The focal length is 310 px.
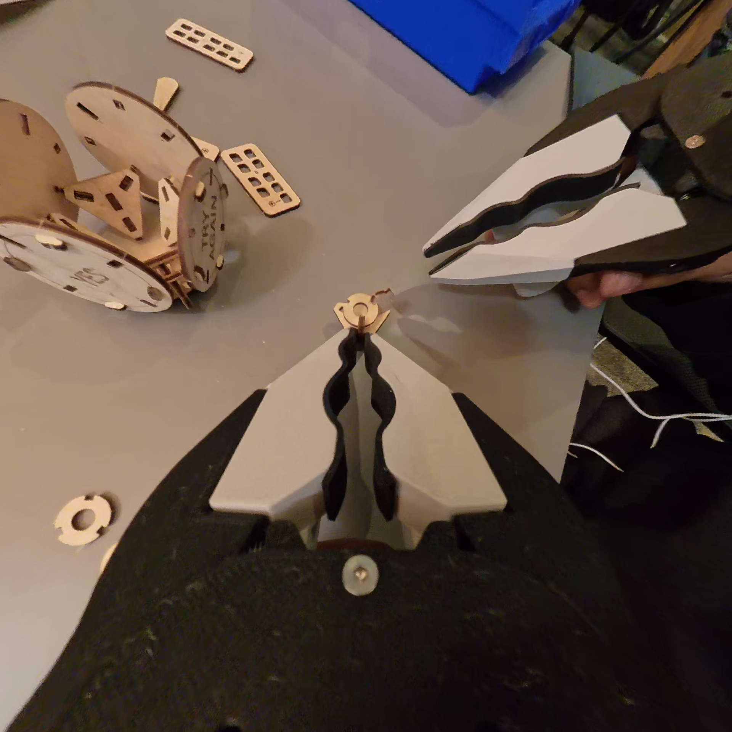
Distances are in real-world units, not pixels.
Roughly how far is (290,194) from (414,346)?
0.404 feet

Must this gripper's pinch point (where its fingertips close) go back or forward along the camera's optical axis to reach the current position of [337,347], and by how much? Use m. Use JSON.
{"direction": "back", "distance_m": 0.034}

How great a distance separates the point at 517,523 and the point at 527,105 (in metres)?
0.404

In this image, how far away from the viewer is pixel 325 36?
0.857 ft

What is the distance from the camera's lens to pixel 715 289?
0.194 meters

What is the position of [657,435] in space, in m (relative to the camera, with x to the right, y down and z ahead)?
(0.242, 0.058, 0.255)

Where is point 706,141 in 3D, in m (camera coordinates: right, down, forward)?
(0.138, -0.091, 0.124)

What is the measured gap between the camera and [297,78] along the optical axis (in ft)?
0.770

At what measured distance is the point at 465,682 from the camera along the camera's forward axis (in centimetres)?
4.0

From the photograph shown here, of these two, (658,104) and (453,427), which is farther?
(658,104)

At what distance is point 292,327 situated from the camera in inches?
6.62

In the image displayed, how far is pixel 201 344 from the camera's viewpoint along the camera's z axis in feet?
0.501

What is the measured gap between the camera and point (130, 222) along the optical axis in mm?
145

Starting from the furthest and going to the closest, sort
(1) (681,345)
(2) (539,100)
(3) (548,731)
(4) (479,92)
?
(2) (539,100) > (4) (479,92) > (1) (681,345) > (3) (548,731)

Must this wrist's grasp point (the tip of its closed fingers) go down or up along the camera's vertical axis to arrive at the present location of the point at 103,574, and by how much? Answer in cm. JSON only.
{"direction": "down", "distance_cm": 5.2}

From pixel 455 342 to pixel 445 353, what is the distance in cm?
1.1

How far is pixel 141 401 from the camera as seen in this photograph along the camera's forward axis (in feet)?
0.452

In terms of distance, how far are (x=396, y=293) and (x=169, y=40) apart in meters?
0.241

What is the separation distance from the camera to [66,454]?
0.125m

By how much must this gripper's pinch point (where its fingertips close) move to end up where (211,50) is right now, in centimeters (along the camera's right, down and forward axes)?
(-11.1, -21.3, 6.8)

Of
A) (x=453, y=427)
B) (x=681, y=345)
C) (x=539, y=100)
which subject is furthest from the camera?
(x=539, y=100)

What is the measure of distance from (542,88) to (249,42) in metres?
0.295

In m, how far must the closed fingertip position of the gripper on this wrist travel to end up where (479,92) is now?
0.303

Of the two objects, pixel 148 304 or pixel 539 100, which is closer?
pixel 148 304

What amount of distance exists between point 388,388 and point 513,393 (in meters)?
0.124

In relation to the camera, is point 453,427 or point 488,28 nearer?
point 453,427

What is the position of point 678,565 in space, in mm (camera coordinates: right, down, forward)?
(178, 114, 175)
